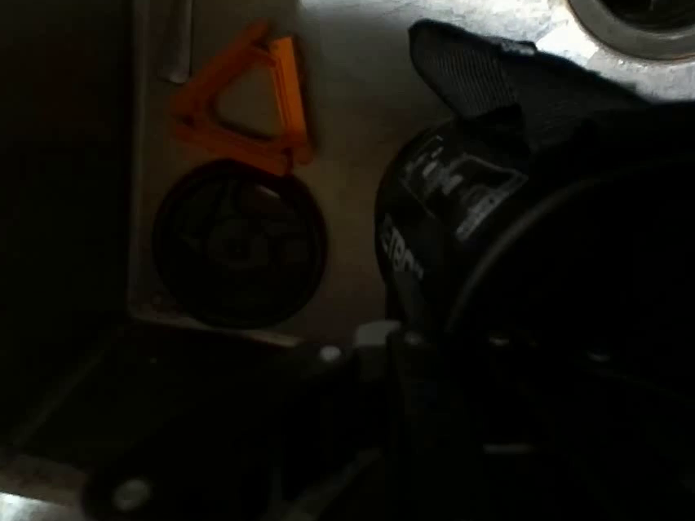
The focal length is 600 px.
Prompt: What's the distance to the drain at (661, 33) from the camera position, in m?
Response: 0.31 meters

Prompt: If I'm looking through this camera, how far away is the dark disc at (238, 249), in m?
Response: 0.37 meters

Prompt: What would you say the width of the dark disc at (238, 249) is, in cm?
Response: 11 centimeters

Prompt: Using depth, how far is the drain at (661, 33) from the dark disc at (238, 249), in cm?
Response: 26 centimeters

